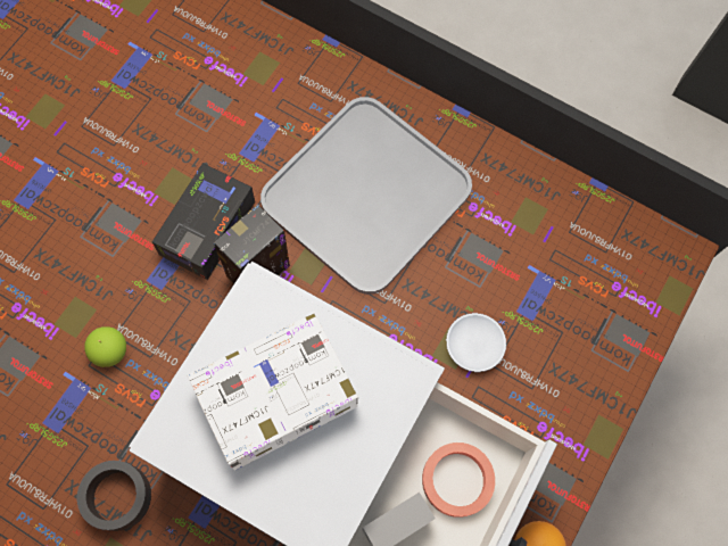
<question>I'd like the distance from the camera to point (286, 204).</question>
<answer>1.52 m.</answer>
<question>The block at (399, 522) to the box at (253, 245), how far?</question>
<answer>0.47 m.</answer>
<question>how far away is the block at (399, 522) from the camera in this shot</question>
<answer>1.17 m.</answer>
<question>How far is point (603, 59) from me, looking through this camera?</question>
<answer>2.43 m.</answer>
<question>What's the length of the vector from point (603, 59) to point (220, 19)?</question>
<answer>1.25 m.</answer>
